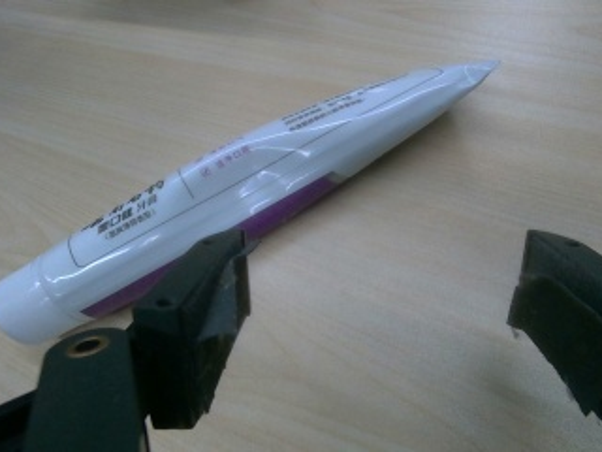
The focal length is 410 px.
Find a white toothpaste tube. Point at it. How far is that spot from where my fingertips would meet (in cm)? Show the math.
Where the fingertips would meet: at (377, 257), depth ≈ 11.2 cm
White toothpaste tube: at (241, 189), depth ≈ 14.9 cm
Ahead = object depth − fingertip depth = 14.9 − 11.2 = 3.7 cm
Right of the fingertips ≈ -4.6 cm
Down from the fingertips ≈ -2.2 cm
Distance = √(ahead² + right² + down²) = √(3.7² + (-4.6)² + (-2.2)²) = 6.3 cm
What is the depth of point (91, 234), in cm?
14.0
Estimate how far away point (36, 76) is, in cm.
25.8
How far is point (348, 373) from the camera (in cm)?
13.0
